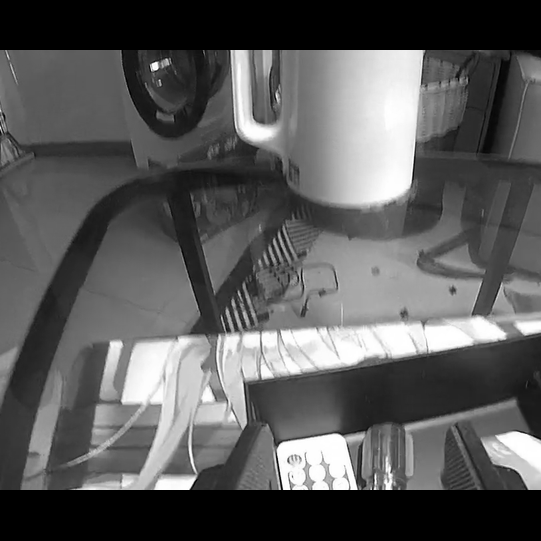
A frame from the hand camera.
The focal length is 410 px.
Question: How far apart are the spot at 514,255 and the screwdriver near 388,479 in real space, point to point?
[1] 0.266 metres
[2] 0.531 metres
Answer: [1] 0.266 metres

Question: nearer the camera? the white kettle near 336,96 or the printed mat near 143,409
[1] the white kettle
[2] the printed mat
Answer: [2] the printed mat

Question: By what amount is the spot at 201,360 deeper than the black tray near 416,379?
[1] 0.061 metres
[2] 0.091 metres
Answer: [2] 0.091 metres

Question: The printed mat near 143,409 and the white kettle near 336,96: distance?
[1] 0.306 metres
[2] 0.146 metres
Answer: [1] 0.306 metres

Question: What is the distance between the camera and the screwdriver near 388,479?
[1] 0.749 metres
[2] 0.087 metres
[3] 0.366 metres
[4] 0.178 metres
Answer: [4] 0.178 metres

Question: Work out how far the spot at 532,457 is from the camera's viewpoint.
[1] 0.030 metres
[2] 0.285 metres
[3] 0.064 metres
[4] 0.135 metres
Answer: [4] 0.135 metres

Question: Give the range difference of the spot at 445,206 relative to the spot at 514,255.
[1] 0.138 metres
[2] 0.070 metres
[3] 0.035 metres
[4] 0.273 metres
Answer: [2] 0.070 metres

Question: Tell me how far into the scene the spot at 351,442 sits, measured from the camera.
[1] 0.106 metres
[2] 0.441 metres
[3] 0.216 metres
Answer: [3] 0.216 metres

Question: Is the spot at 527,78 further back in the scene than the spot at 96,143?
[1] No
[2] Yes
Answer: [1] No

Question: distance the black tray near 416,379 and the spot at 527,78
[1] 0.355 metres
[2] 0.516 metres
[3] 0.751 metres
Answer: [3] 0.751 metres

